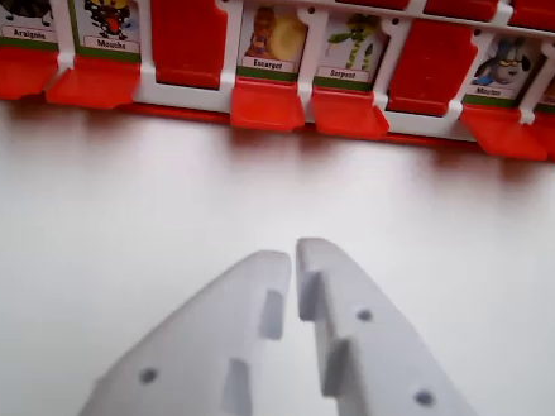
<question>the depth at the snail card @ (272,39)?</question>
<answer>About 171 mm.</answer>
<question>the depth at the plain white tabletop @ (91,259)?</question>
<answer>About 183 mm.</answer>
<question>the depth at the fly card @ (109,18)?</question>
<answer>About 162 mm.</answer>
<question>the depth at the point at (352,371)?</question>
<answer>About 70 mm.</answer>
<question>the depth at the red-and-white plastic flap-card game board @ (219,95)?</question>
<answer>About 177 mm.</answer>
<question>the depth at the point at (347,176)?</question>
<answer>About 202 mm.</answer>
